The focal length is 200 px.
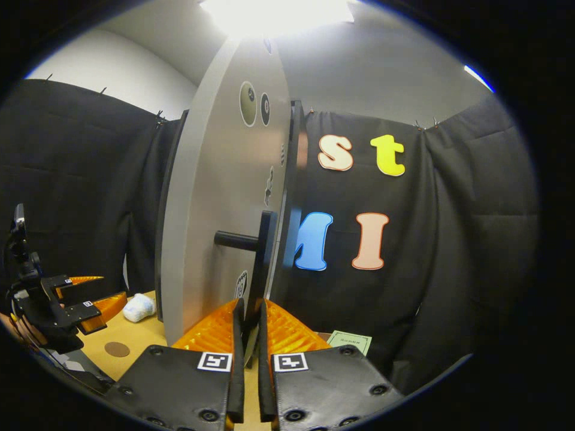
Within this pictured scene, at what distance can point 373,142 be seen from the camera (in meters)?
0.918

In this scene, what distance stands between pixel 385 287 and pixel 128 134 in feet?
5.689

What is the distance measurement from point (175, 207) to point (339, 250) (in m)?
0.847

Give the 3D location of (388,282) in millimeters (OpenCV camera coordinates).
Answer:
(507, 353, 782)

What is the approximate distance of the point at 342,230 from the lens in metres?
0.865

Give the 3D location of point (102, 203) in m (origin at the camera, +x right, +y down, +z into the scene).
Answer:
(-1.044, -0.093, 0.703)

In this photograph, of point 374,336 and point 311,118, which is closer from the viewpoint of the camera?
point 374,336

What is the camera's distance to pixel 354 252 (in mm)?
840

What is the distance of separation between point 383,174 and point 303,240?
569 millimetres

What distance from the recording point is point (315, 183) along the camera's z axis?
0.911 meters

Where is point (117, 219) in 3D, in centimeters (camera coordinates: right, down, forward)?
(-89.9, 2.1, 71.4)

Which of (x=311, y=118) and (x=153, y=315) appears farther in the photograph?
(x=311, y=118)

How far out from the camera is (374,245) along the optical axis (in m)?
0.831

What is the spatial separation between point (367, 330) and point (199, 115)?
1.099 m

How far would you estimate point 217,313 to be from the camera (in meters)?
0.103

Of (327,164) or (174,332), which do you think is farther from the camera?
(327,164)

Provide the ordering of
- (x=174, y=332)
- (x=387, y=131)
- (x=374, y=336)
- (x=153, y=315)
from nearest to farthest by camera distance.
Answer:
(x=174, y=332) < (x=153, y=315) < (x=374, y=336) < (x=387, y=131)

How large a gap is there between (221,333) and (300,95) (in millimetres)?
1360

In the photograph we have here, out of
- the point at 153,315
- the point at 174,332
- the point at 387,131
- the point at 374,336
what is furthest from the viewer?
the point at 387,131

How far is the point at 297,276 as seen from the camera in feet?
2.779

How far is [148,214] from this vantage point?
2.440 ft

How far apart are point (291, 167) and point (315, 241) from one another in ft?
1.733

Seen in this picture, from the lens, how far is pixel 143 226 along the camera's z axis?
29.13 inches
